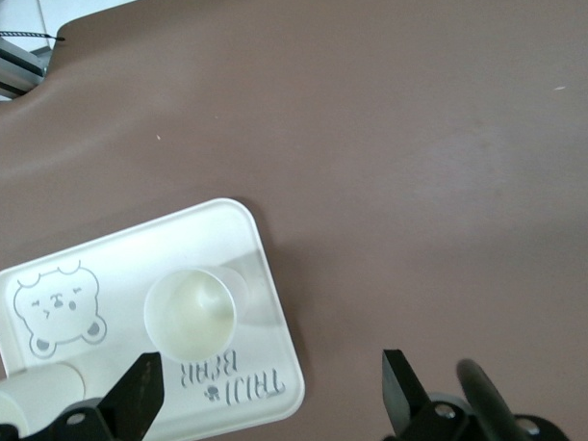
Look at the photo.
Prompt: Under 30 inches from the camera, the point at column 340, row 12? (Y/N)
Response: Y

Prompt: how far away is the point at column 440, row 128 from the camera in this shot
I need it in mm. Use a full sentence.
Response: Measured from the camera, the point at column 440, row 128 is 347 millimetres away.

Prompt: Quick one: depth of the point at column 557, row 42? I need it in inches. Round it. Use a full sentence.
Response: From where the picture was taken, the point at column 557, row 42 is about 13 inches away.

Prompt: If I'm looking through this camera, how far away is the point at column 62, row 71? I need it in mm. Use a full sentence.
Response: The point at column 62, row 71 appears at a camera distance of 397 millimetres.

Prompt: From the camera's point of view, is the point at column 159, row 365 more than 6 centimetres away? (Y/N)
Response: Y

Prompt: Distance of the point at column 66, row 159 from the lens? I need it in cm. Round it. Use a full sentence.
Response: The z-distance from the camera to the point at column 66, row 159 is 40 centimetres.

